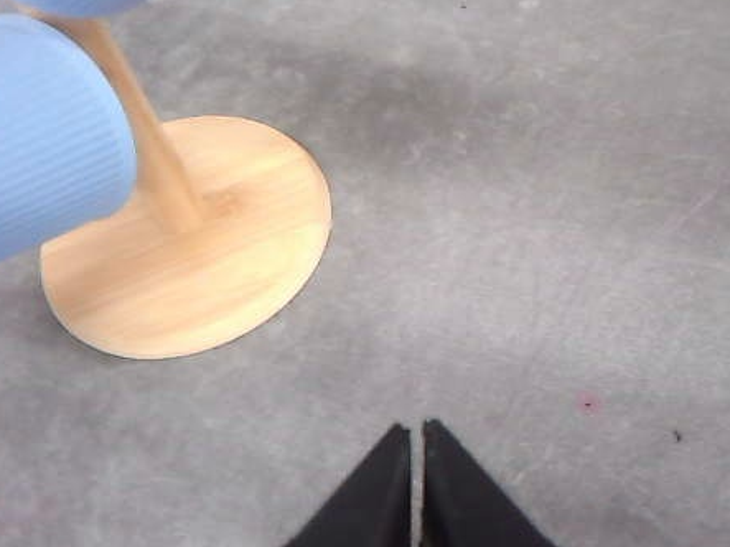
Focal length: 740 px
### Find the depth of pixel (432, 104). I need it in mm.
424 millimeters

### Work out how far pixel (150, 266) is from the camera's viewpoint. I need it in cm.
37 centimeters

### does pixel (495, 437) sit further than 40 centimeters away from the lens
no

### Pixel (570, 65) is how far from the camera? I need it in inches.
17 inches

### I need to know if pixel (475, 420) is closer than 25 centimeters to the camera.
no

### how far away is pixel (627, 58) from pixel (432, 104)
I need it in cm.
12 centimeters

